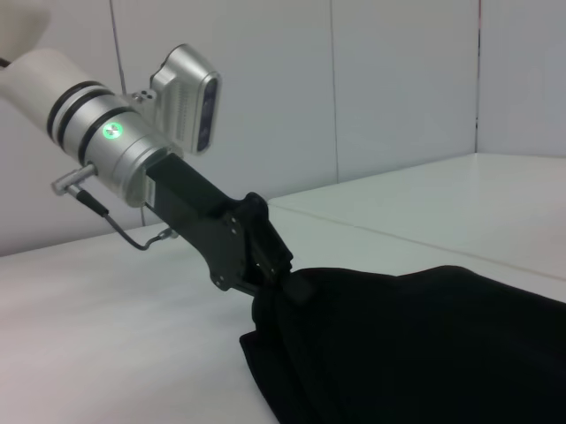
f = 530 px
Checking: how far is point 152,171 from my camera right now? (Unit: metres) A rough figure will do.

about 0.39 m

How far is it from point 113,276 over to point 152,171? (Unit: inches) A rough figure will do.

about 9 in

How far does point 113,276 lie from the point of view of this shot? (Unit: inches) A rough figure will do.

about 23 in

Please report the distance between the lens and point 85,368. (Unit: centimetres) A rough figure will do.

about 39 cm

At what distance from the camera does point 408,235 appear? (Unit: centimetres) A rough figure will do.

about 65 cm

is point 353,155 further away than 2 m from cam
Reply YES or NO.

NO

